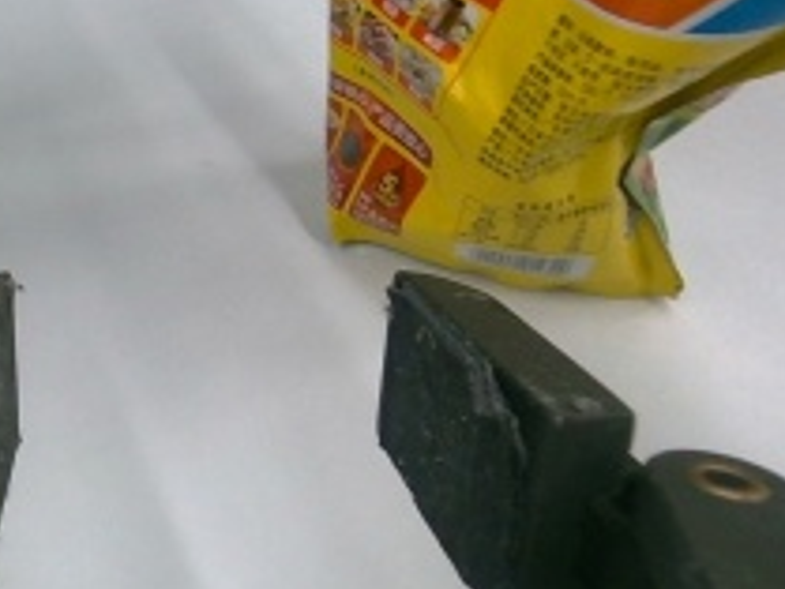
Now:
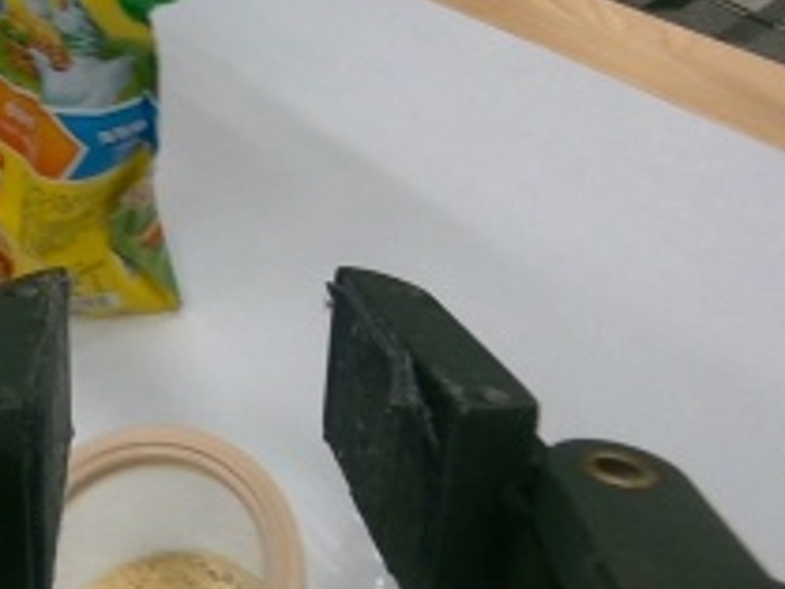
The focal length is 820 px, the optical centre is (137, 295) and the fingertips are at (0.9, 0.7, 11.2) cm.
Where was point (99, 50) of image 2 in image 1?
out of view
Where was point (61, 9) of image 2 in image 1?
out of view
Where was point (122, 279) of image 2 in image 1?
[615, 236]
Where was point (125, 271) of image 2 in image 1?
[624, 224]
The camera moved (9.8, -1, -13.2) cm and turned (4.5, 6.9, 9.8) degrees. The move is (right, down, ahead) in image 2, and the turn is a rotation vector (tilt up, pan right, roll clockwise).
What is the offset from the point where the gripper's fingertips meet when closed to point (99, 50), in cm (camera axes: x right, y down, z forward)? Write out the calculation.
Same point in image 1: out of view, so can't triangulate
Depth by eye: about 25.9 cm
Right of the camera = (x - centre x) * depth / focal length = (99 - 137) * 25.9 / 820 = -1.2 cm
Down from the camera = (y - centre y) * depth / focal length = (50 - 295) * 25.9 / 820 = -7.7 cm
Offset = (right, down, depth) - fingertips = (-1.2, -7.7, 25.9) - (0.9, 0.7, 11.2) = (-2.1, -8.4, 14.7) cm
Would the fingertips close on that exact spot? no
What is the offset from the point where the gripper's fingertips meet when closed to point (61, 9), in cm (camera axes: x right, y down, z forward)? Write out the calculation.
Same point in image 1: out of view, so can't triangulate
Depth by eye: about 25.7 cm
Right of the camera = (x - centre x) * depth / focal length = (61 - 137) * 25.7 / 820 = -2.4 cm
Down from the camera = (y - centre y) * depth / focal length = (9 - 295) * 25.7 / 820 = -9.0 cm
Offset = (right, down, depth) - fingertips = (-2.4, -9.0, 25.7) - (0.9, 0.7, 11.2) = (-3.3, -9.7, 14.5) cm
Would the fingertips close on that exact spot? no
